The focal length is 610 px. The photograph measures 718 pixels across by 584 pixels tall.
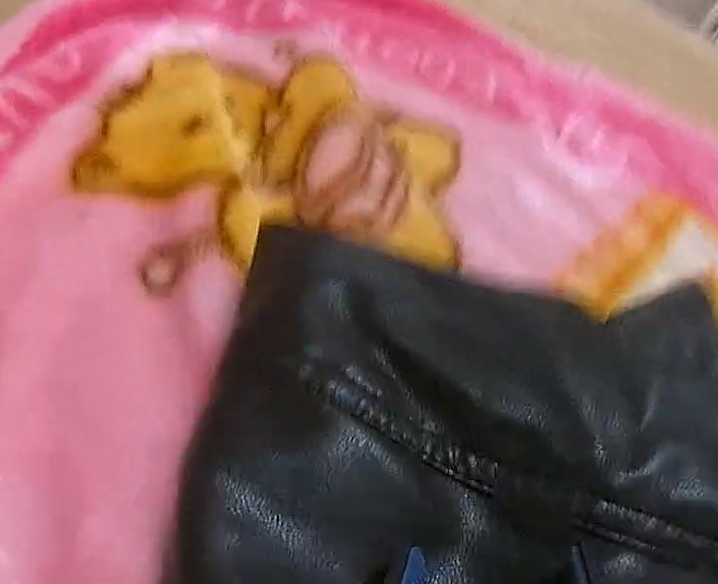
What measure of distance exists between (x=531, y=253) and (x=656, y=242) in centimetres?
11.5

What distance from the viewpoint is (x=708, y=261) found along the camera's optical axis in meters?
0.362

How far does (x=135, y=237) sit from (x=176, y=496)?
0.110 meters

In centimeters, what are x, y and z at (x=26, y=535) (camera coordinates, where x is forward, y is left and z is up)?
(13.9, 9.5, -5.9)

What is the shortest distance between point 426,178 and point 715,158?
36.7 centimetres

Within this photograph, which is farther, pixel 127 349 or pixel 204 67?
pixel 204 67

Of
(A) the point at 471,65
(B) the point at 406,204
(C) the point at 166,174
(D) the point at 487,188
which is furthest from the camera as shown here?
(A) the point at 471,65

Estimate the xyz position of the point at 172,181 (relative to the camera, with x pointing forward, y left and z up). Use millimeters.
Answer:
(254, 82, 50)

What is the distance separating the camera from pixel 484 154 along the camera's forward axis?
0.356 m

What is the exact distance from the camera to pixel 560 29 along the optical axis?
2.286ft

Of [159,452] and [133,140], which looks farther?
[133,140]

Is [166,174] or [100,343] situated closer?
[100,343]

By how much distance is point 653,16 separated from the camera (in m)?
1.128

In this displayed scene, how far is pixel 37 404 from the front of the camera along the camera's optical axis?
16.9 centimetres

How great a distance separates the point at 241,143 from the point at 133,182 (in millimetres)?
61

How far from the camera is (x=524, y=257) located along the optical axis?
0.292 metres

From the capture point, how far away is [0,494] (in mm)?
145

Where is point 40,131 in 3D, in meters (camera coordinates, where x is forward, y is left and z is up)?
(0.262, 0.158, 0.084)

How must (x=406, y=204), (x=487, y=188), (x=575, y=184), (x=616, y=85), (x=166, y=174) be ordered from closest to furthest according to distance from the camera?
1. (x=166, y=174)
2. (x=406, y=204)
3. (x=487, y=188)
4. (x=575, y=184)
5. (x=616, y=85)

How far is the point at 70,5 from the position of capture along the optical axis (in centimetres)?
35.7

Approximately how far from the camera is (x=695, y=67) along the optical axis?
900mm

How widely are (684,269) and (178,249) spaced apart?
11.53 inches

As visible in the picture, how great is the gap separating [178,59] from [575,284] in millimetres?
263
